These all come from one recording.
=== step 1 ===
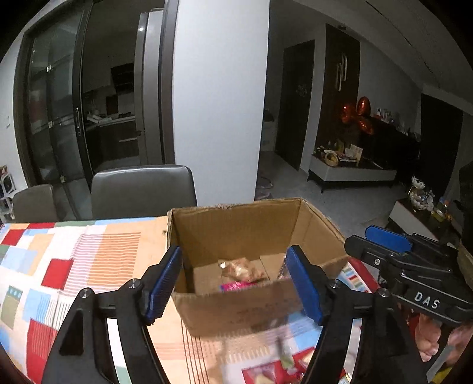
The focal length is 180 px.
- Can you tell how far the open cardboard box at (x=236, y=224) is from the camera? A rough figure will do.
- 30 cm.
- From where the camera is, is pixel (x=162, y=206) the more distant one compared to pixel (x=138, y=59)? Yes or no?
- No.
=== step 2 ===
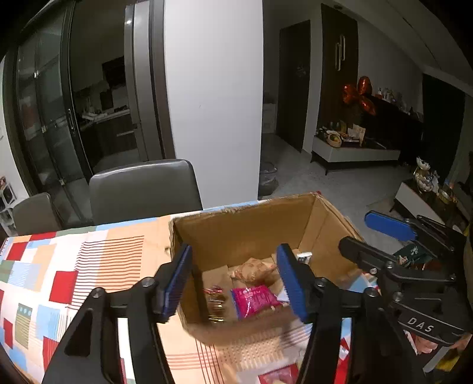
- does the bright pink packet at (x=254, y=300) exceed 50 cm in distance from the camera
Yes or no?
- No.
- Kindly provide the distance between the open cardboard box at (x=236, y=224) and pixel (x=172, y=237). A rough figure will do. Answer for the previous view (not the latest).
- 11 cm.
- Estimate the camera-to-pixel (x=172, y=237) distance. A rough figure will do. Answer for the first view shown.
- 24 cm.
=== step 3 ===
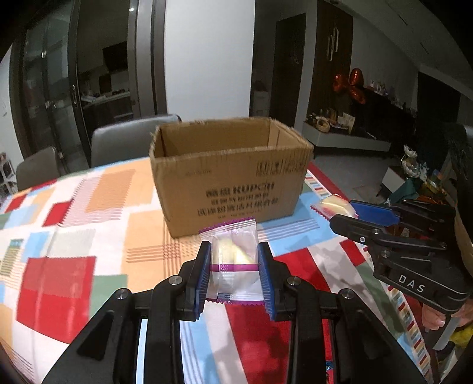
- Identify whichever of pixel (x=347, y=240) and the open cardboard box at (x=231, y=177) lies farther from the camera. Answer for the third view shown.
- Pixel (x=347, y=240).
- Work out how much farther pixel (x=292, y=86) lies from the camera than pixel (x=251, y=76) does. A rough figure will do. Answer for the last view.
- 122 cm.
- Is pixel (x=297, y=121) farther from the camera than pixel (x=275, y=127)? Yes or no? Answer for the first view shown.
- No.
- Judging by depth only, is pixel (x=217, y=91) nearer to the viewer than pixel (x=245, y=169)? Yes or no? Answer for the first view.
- Yes.
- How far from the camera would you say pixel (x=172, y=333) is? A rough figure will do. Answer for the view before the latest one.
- 23 cm.
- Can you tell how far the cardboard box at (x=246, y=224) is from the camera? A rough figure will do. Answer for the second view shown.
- 27 cm.
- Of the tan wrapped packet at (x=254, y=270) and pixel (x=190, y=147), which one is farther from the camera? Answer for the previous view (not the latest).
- Pixel (x=190, y=147).
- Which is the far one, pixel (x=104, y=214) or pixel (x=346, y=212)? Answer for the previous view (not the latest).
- Pixel (x=346, y=212).
